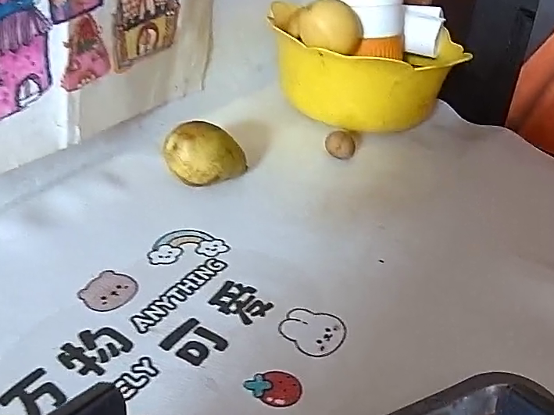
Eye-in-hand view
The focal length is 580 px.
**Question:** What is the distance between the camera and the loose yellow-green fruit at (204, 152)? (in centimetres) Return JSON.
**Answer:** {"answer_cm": 45}

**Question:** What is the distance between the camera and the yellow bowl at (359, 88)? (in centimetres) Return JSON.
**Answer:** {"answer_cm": 54}

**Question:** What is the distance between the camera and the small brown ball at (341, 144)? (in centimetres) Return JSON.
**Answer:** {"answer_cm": 54}

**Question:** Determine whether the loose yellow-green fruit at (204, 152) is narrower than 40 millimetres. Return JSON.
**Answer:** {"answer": false}

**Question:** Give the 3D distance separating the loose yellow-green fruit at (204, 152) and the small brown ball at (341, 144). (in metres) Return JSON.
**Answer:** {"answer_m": 0.15}

